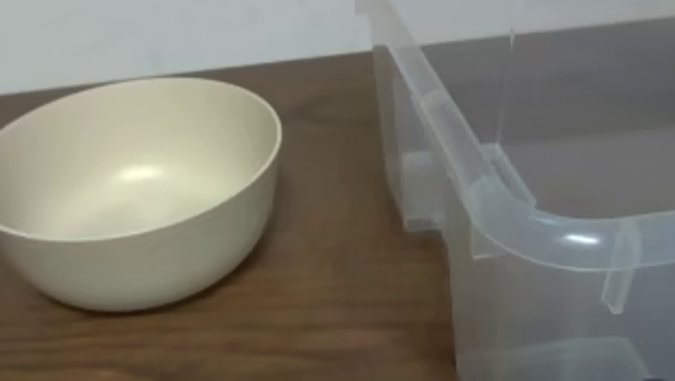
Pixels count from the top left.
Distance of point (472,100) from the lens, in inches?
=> 17.1 inches
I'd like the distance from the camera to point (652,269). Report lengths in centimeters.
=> 19.0 centimeters
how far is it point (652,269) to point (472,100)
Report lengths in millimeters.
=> 255 millimeters
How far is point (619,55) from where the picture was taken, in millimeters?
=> 433 millimeters
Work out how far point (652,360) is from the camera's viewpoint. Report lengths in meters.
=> 0.215 meters
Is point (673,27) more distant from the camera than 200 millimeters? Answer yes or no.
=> yes
